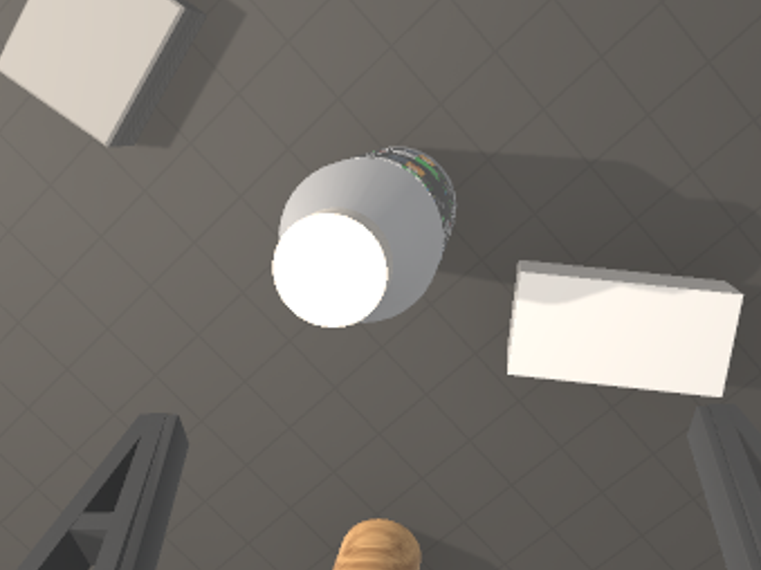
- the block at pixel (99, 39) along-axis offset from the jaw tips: 21.6 centimeters
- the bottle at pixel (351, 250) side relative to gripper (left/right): Left
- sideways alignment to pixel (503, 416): Right: 3.3 centimeters
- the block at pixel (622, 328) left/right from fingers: Right: 7.9 centimeters
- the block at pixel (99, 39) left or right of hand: Left
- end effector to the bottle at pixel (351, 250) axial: 6.6 centimeters
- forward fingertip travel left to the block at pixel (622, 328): 14.7 centimeters
